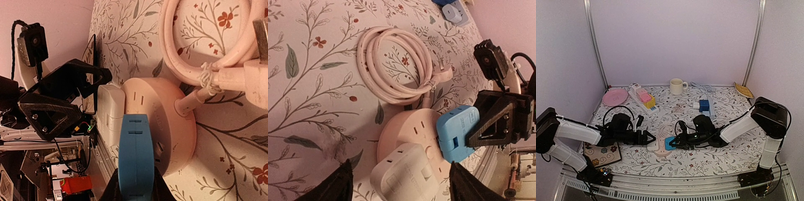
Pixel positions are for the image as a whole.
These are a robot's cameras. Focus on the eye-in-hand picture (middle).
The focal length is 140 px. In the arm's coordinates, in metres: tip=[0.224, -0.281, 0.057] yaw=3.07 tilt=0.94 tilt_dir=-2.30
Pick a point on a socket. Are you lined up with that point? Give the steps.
Socket: at (402, 129)
Where the gripper would land if lowered vertically: (396, 169)
Gap right in the picture ≈ 0.020 m
Gap up in the picture ≈ 0.030 m
Picture right, in the arm's axes = (cos(yaw), sin(yaw)) = (cos(3.07), sin(3.07)) = (-0.997, 0.072)
Picture up, in the arm's axes = (-sin(yaw), cos(yaw)) = (-0.072, -0.997)
Move = gap right × picture right + gap up × picture up = 0.020 × (-0.997, 0.072) + 0.030 × (-0.072, -0.997) = (-0.022, -0.028) m
New position = tip + move = (0.224, -0.281) + (-0.022, -0.028) = (0.202, -0.309) m
Distance to move = √((-0.022)² + (-0.028)²) = 0.036 m
Lined up (within 0.02 m)? 0.036 ≥ 0.02, so no
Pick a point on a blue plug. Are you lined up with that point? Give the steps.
Blue plug: at (458, 131)
Where the gripper would land if lowered vertically: (396, 169)
Gap right in the picture ≈ 0.080 m
Gap up in the picture ≈ 0.027 m
Picture right, in the arm's axes = (cos(yaw), sin(yaw)) = (cos(3.07), sin(3.07)) = (-0.997, 0.072)
Picture up, in the arm's axes = (-sin(yaw), cos(yaw)) = (-0.072, -0.997)
Move = gap right × picture right + gap up × picture up = 0.080 × (-0.997, 0.072) + 0.027 × (-0.072, -0.997) = (-0.082, -0.021) m
New position = tip + move = (0.224, -0.281) + (-0.082, -0.021) = (0.142, -0.302) m
Distance to move = √((-0.082)² + (-0.021)²) = 0.085 m
Lined up (within 0.02 m)? 0.085 ≥ 0.02, so no
